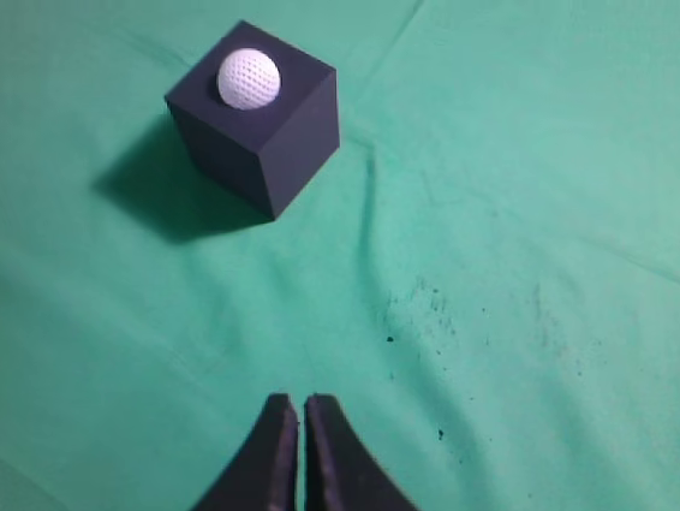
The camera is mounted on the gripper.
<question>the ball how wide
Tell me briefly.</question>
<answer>Just about 0.040 m.</answer>
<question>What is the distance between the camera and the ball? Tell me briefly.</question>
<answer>Roughly 0.364 m.</answer>
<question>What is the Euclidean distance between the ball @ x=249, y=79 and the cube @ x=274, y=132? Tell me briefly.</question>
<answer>Around 0.037 m, point to point.</answer>
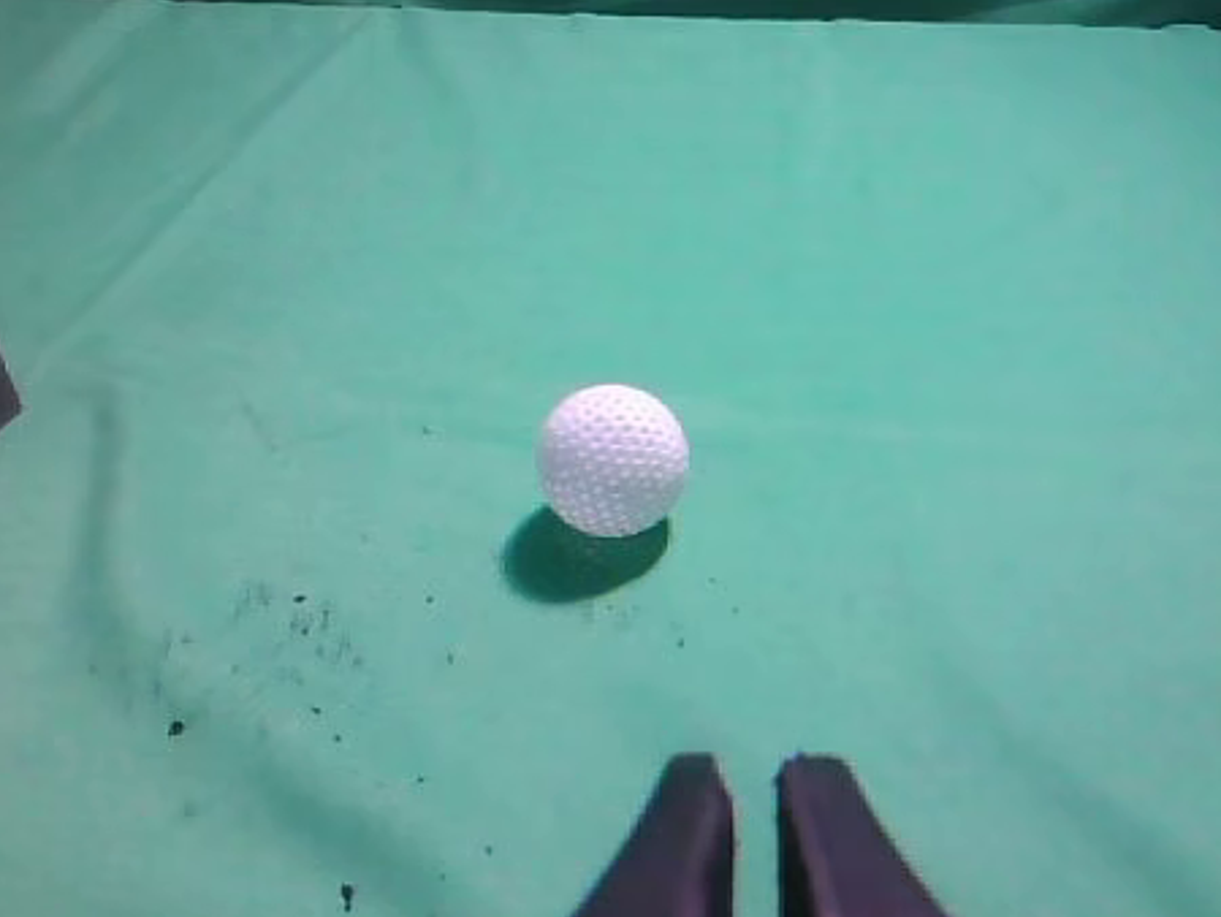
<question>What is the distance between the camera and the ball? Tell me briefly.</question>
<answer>Roughly 0.328 m.</answer>
